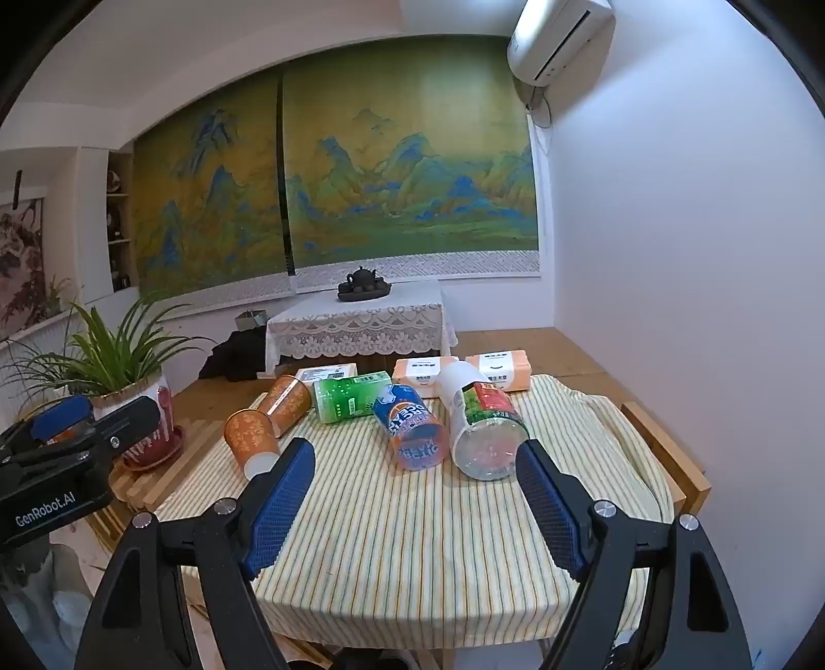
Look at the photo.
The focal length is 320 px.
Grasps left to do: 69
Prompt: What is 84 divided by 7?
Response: 12

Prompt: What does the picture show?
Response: A gripper's two dark jaws reach toward a striped-cloth table holding paper cups, a green can, plastic bottles and small boxes, with a potted plant and a landscape painting behind.

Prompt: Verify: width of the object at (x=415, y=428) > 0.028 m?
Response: yes

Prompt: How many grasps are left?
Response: 69 grasps

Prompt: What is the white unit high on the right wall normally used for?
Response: Cooling or heating the room

